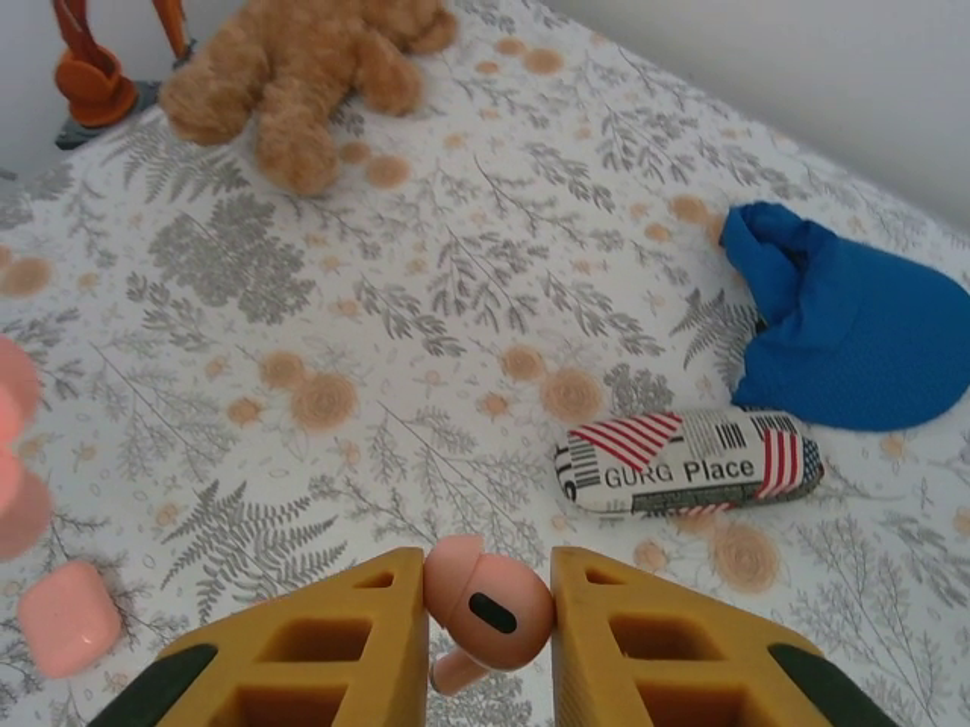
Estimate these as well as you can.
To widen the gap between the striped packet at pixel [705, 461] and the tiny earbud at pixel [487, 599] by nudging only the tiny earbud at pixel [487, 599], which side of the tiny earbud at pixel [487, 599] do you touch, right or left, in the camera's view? right
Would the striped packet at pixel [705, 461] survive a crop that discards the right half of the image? no
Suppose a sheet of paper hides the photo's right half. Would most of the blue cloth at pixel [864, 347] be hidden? yes
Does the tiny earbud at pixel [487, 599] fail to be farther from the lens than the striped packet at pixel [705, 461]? yes
